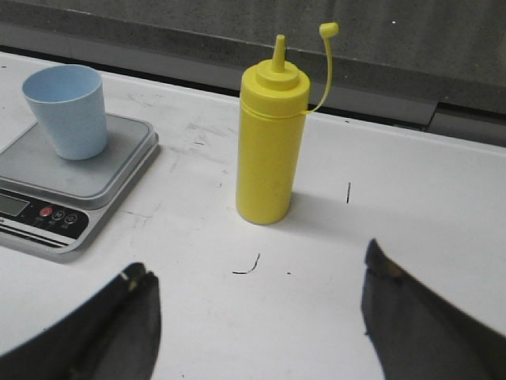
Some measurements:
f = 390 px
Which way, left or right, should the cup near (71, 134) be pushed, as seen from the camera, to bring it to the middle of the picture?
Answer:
right
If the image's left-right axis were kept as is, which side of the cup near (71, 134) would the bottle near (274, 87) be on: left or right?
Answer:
right
